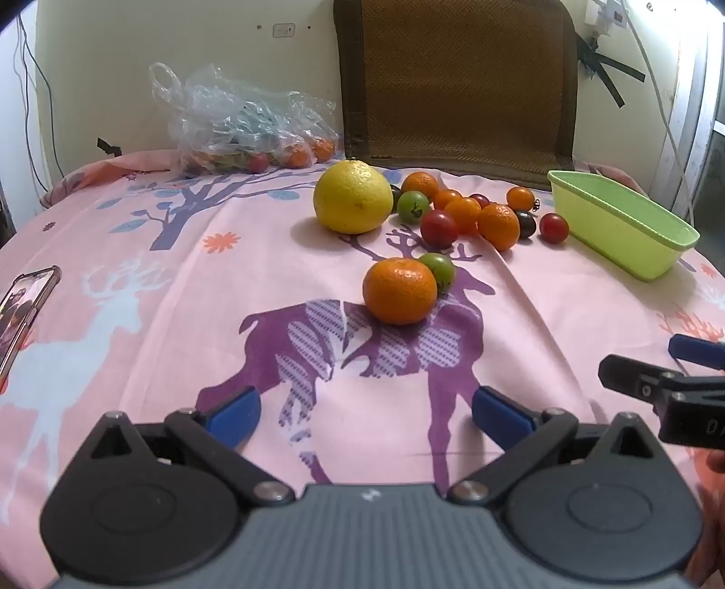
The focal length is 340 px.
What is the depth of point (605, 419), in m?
0.141
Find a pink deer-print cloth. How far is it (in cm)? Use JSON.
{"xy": [181, 281], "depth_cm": 20.7}
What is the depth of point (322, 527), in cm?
5.0
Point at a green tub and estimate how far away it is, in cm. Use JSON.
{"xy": [623, 222], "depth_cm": 22.9}
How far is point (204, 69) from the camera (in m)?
0.360
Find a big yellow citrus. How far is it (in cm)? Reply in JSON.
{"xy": [354, 197], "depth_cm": 23.5}
